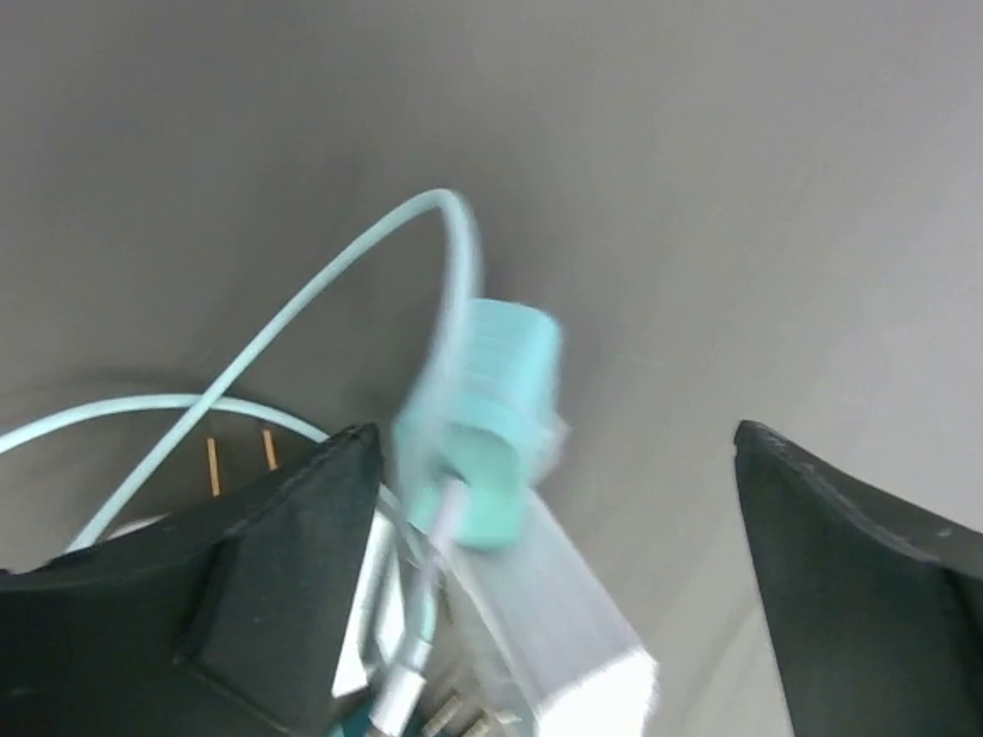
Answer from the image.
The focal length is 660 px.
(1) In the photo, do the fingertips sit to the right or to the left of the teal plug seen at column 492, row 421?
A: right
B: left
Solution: A: right
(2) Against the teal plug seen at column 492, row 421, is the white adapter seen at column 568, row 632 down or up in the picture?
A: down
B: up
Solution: A: down
